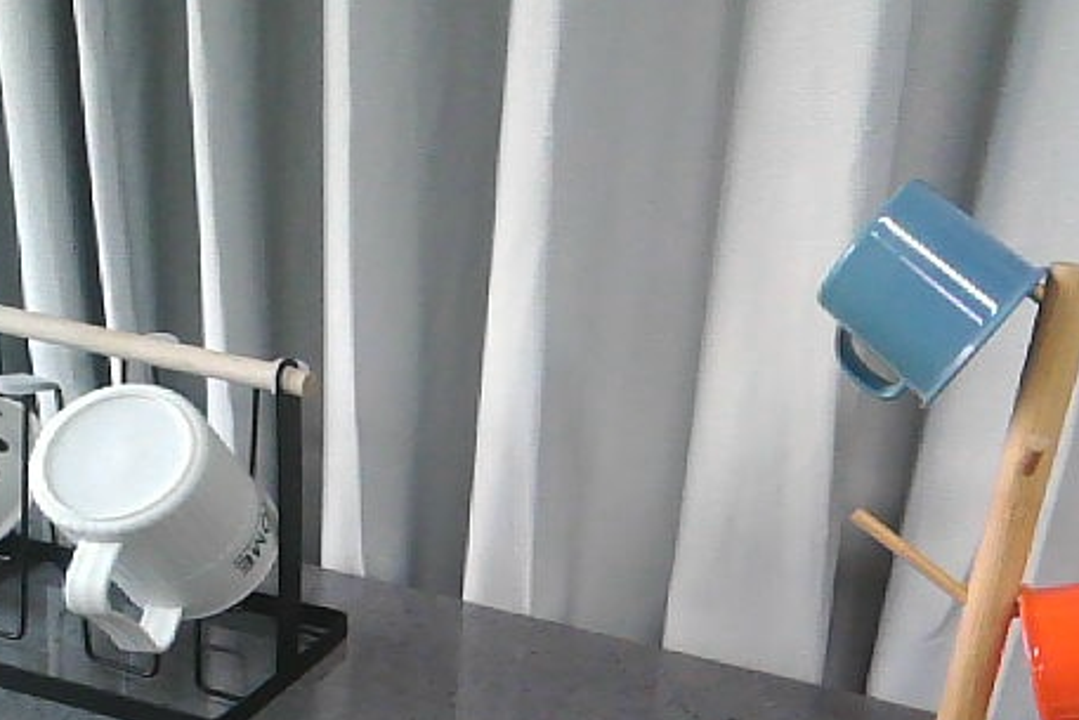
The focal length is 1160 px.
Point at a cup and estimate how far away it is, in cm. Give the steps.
Location: (921, 289)
Opposite edges: (848, 372), (978, 225)
Span in the image = sqrt((978 - 848)^2 + (372 - 225)^2) = 196 px
Physical span ≈ 8.5 cm
Distance = focal length * physical span / span in the image = 1160 * 8.5 / 196 = 50.3 cm
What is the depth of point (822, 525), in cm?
68.7
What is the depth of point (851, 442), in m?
0.687
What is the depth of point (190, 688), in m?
0.608
